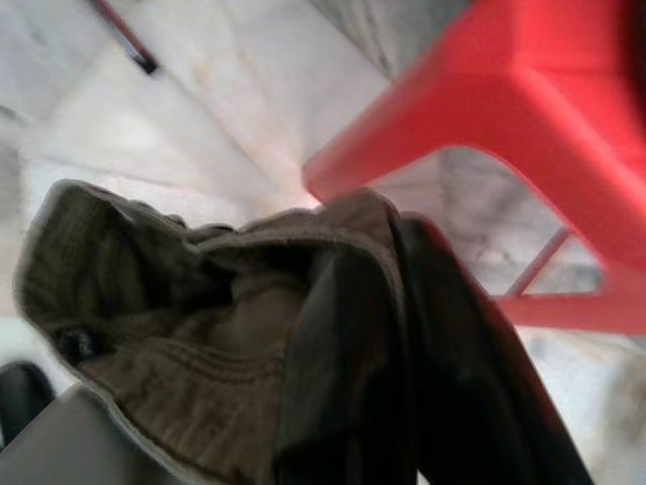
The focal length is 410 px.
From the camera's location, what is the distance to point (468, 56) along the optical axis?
0.255m

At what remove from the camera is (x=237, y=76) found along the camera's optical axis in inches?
25.27

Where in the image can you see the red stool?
[505, 111]

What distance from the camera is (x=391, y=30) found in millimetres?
689

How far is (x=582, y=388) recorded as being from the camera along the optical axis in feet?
2.441

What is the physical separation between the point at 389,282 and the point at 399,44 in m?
0.724

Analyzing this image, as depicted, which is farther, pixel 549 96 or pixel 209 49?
pixel 209 49

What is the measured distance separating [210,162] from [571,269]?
0.655m

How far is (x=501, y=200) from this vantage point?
70.6 cm

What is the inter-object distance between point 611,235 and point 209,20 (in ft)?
2.052

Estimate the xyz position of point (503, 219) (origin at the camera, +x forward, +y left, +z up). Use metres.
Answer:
(0.706, -0.314, 0.038)

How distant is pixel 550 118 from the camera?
24.4 cm

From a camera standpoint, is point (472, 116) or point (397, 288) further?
point (472, 116)

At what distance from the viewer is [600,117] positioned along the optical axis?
235mm

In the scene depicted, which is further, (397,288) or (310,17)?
(310,17)

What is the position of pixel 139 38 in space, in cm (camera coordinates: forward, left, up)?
(61.7, 27.9, 30.9)

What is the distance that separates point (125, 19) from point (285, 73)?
0.250 m

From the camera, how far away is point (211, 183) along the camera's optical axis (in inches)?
24.81

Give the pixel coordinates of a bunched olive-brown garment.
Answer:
(191, 333)
